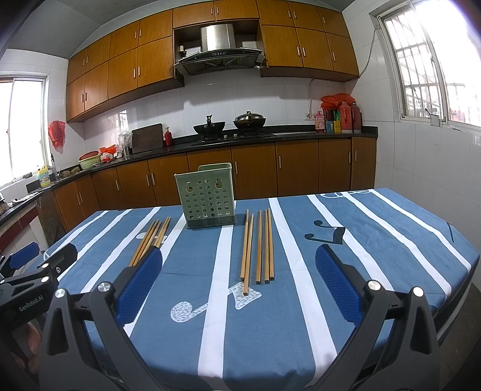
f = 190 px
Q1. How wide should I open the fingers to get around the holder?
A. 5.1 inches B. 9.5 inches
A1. A

